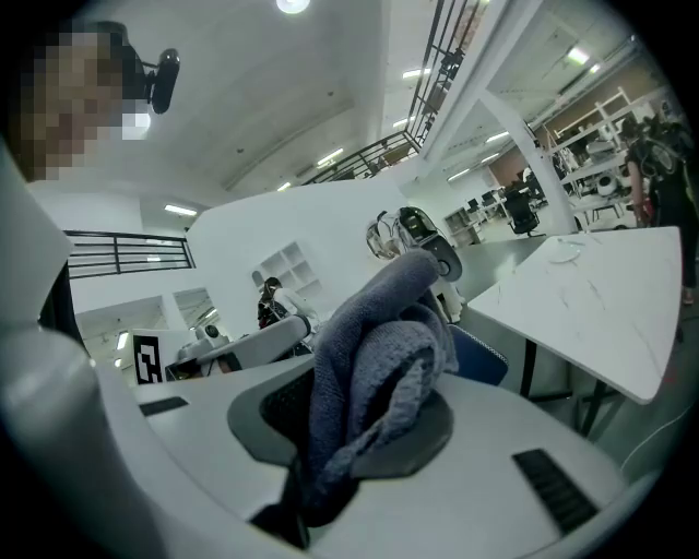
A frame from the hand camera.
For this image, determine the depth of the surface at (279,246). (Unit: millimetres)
2420 mm
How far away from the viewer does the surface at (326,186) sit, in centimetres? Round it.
234 cm
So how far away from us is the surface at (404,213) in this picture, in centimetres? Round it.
148 cm
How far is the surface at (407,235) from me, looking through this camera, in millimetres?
1463 mm
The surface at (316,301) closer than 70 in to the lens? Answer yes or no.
No
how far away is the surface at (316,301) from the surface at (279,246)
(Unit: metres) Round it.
1.03 m
